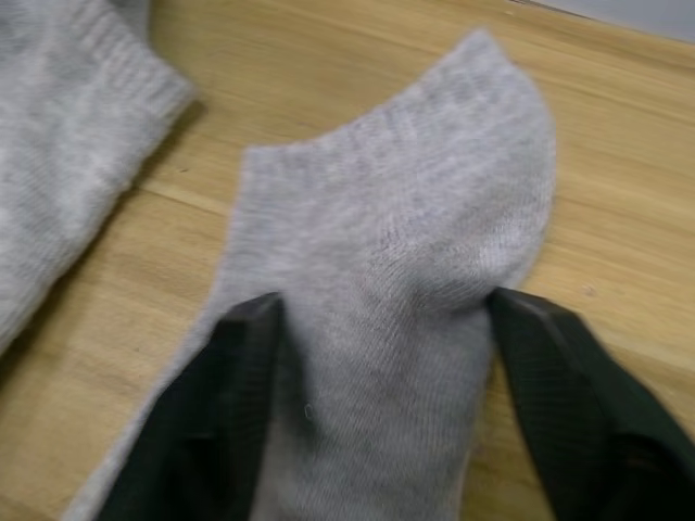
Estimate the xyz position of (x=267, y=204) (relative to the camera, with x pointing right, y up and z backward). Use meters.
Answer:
(-0.022, 0.015, -0.116)

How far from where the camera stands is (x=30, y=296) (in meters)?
0.11

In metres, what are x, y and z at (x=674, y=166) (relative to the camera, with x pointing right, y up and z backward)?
(0.090, 0.025, -0.114)

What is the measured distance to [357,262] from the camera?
0.10m

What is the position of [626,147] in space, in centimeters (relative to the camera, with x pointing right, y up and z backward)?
(7.7, 3.1, -11.5)

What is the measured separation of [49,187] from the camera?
0.365ft

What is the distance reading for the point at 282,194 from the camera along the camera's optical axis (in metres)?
0.12

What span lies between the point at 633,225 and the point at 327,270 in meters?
0.08

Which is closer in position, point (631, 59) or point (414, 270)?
point (414, 270)

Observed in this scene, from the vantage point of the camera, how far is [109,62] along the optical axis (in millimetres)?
121

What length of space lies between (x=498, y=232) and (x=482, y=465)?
0.05m

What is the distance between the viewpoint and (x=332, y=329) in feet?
0.31

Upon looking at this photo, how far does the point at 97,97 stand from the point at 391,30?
9.0 centimetres

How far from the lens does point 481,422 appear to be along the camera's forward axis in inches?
3.62

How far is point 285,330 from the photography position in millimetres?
102

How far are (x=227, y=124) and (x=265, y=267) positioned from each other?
46 millimetres

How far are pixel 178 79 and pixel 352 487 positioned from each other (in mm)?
119

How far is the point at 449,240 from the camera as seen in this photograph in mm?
96

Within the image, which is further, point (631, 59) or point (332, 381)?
point (631, 59)

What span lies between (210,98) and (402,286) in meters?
0.09
